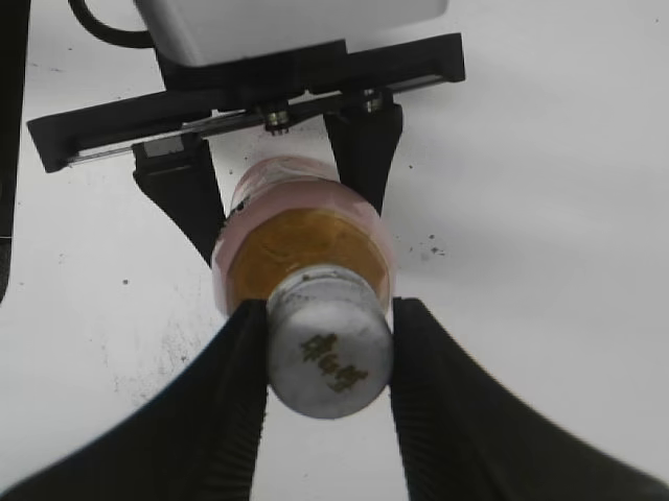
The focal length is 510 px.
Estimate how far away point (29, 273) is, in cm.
31.0
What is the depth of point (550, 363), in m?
0.374
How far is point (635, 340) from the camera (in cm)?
38.2
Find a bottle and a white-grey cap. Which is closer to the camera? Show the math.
Bottle: pixel (303, 245), depth ~ 13.7 cm
White-grey cap: pixel (330, 338), depth ~ 9.9 cm
Compare the depths: 9.9 < 13.7
Answer: white-grey cap
